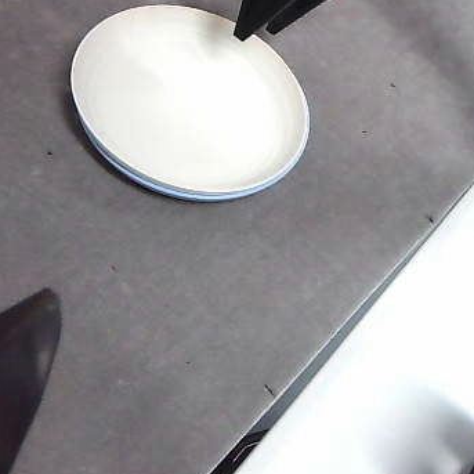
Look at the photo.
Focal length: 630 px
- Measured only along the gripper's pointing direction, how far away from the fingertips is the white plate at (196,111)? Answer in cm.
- Roughly 42.7 centimetres.
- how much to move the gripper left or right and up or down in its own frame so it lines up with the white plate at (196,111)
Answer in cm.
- Go 8.8 centimetres to the left and 8.8 centimetres down.
